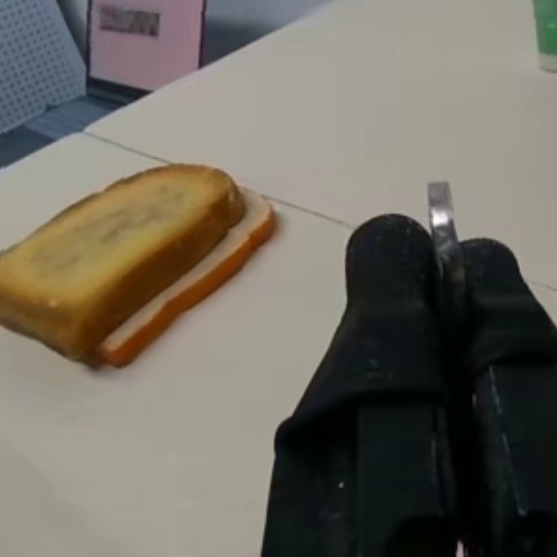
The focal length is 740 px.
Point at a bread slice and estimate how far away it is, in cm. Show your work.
Pixel: (66, 286)
Opposite edges: (11, 328), (235, 185)
Size in pixels = √((235 - 11)² + (328 - 185)²) = 266 px
Actual size ≈ 14.2 cm
Distance from the camera = focal length · actual size / size in pixels = 740 · 14.2 / 266 = 39.5 cm
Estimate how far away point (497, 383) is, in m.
0.067
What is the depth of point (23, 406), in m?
0.351
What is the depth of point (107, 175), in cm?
56.7
